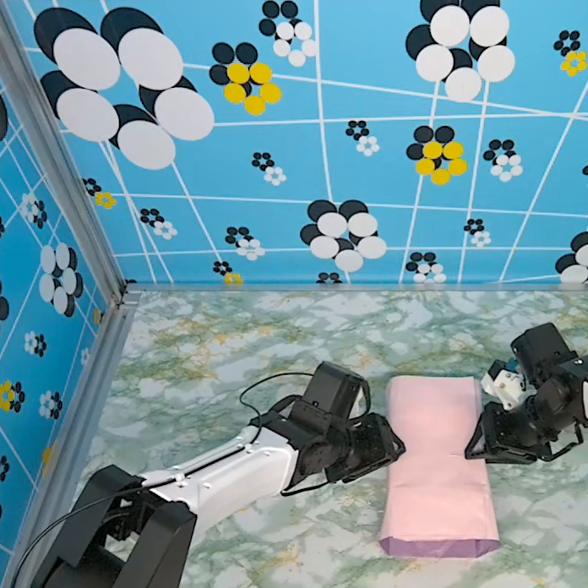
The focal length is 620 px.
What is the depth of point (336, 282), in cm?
126.4
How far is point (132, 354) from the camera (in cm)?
112.9
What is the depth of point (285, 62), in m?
0.934
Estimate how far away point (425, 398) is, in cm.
98.3
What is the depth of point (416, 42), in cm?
90.5
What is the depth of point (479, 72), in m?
0.939
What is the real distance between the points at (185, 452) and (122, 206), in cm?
46.6
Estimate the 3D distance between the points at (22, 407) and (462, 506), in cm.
69.1
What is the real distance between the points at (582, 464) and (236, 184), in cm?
75.1
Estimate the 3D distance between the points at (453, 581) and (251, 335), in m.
0.563
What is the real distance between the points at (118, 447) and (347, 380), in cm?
48.9
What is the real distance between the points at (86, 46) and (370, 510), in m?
0.800
